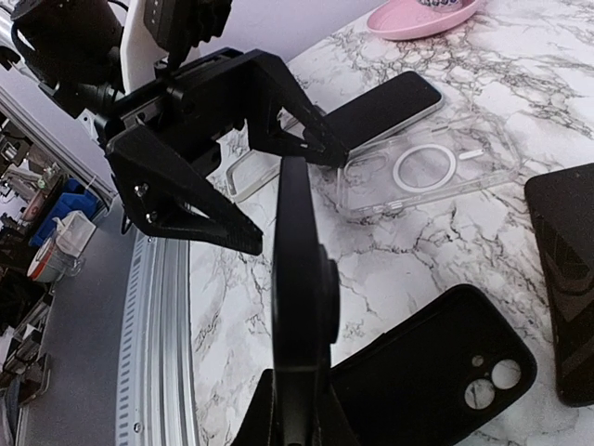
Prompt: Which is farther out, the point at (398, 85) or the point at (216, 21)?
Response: the point at (398, 85)

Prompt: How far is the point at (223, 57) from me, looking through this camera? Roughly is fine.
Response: 18 cm

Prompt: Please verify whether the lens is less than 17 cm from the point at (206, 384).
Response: no

